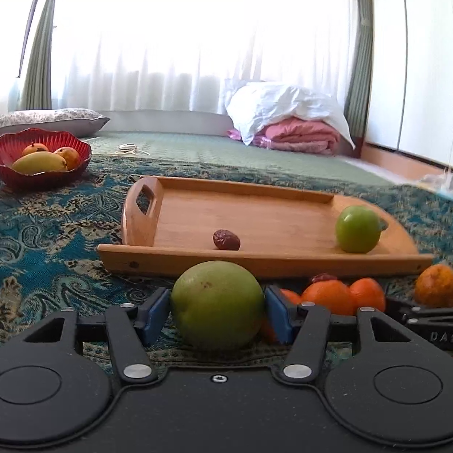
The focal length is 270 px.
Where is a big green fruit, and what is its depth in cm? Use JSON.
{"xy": [217, 305], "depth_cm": 12.7}
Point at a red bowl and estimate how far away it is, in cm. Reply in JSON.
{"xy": [40, 157], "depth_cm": 39.8}
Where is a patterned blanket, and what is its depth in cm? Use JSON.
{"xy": [20, 252], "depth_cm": 22.4}
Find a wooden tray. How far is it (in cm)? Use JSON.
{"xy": [257, 212], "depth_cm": 39.1}
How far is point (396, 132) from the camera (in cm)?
131.9
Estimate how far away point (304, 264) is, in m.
0.24
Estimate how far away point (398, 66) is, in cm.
118.8
